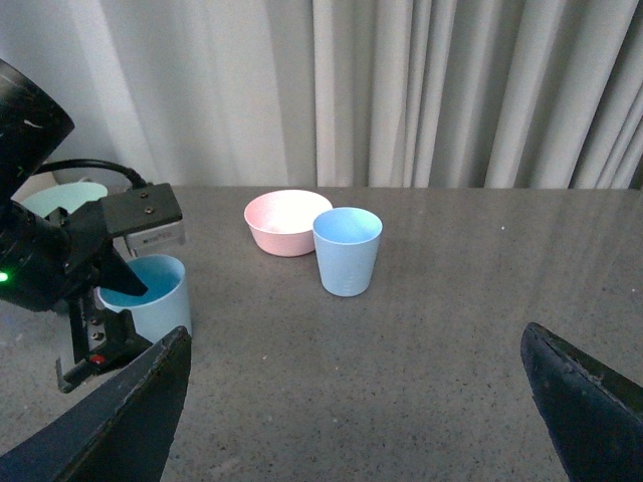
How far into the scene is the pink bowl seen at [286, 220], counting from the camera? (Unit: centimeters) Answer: about 60.1 centimeters
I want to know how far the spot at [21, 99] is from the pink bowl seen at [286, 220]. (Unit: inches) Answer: about 16.1 inches
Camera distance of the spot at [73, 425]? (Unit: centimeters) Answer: about 6.6 centimeters
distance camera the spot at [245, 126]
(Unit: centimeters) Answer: about 66.7 centimeters
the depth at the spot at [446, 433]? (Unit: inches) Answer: about 12.8 inches
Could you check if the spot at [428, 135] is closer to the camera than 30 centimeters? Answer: no
